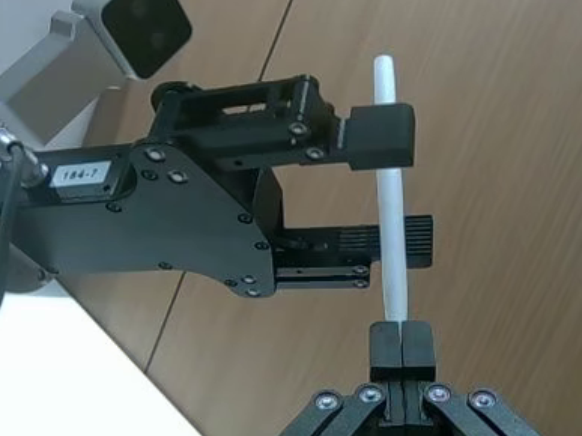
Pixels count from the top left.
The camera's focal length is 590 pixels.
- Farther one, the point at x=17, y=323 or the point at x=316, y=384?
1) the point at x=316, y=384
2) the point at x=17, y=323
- 2
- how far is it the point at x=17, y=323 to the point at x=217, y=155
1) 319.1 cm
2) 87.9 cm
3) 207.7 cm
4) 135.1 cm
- 2
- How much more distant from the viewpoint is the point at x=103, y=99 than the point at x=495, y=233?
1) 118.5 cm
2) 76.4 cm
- 2
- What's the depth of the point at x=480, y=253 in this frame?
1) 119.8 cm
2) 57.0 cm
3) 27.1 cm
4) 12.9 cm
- 2
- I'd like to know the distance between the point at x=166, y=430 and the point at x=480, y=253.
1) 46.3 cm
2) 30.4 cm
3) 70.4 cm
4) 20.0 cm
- 1
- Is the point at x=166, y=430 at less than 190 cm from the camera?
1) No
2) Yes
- 2
